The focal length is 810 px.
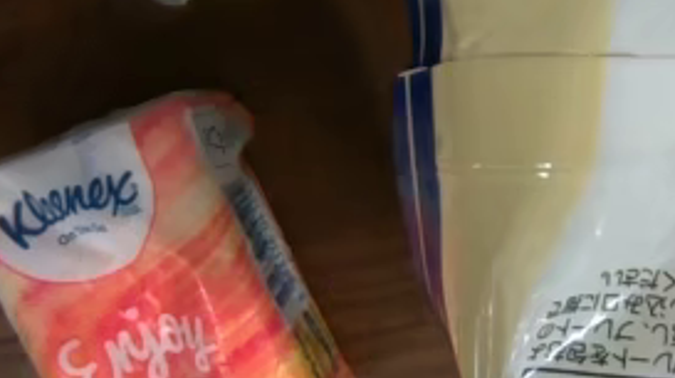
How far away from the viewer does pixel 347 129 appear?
0.171 metres

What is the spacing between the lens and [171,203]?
0.148m

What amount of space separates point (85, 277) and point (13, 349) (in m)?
0.054

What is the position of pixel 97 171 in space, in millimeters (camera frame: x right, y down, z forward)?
(-41, -3, 151)

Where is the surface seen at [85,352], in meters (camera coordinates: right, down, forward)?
(-0.045, 0.030, 0.161)

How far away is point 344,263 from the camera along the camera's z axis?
17.8cm

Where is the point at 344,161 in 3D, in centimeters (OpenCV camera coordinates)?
(0.2, -0.6, 17.3)

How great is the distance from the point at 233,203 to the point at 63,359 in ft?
0.147

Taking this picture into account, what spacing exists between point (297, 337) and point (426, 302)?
0.034 m

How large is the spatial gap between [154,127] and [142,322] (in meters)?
0.036

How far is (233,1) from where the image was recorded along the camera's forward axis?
0.171 metres

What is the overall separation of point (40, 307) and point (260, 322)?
0.041 metres

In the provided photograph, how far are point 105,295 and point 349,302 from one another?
0.050m

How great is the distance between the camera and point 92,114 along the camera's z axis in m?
0.183

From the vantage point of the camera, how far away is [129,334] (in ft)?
0.517

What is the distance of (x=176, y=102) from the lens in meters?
0.149

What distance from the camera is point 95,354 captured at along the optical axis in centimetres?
16.0

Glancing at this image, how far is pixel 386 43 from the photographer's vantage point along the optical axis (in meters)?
0.166
